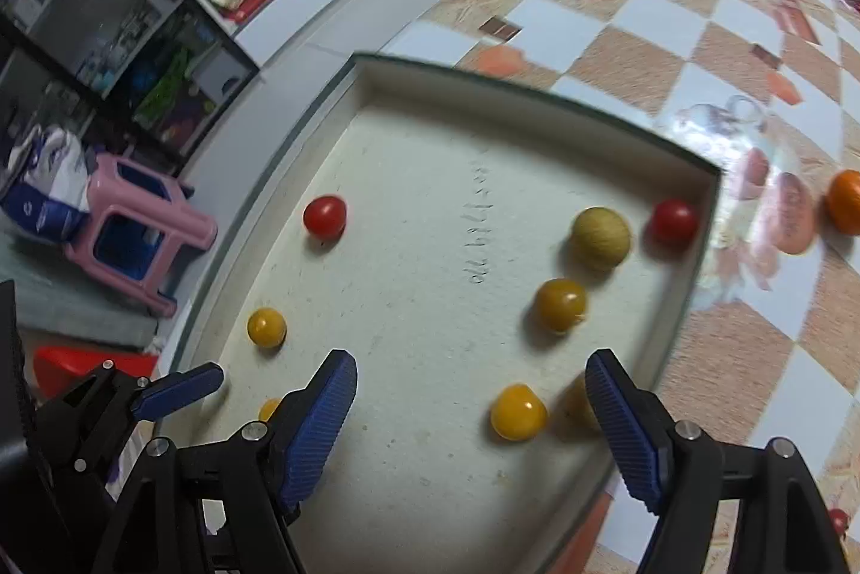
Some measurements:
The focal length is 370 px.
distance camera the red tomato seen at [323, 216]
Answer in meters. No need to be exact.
It's about 0.17 meters away.

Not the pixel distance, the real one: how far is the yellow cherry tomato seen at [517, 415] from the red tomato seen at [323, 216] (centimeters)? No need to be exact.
It comes to 13 centimeters.

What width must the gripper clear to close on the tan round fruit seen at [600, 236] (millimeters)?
I'd put it at 26 millimeters.

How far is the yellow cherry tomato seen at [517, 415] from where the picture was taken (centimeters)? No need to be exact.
The camera is 14 centimeters from the yellow cherry tomato seen at [517, 415].

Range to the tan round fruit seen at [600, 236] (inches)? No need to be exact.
6 inches from the camera.

